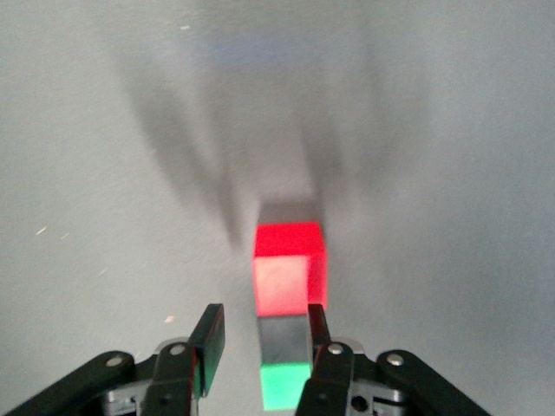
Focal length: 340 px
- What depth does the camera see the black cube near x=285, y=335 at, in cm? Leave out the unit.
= 17.4
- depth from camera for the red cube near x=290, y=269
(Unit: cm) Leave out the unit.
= 15.7
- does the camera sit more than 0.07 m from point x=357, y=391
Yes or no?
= Yes
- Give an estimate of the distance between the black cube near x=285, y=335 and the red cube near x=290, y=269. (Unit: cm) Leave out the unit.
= 4.2
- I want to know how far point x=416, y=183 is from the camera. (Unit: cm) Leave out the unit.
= 18.2
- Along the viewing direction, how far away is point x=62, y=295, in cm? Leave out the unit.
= 19.9
